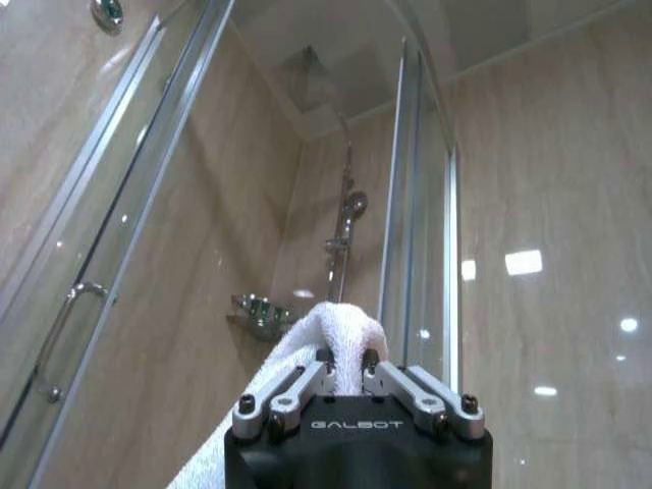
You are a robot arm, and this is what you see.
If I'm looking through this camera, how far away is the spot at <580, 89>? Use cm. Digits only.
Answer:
118.7
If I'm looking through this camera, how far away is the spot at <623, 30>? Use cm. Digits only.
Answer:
118.5
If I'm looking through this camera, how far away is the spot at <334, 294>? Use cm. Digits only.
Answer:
139.6
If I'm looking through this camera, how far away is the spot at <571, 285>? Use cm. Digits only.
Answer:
96.2
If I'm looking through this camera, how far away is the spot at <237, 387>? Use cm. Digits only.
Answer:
137.5
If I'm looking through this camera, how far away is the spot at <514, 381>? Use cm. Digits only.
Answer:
94.1
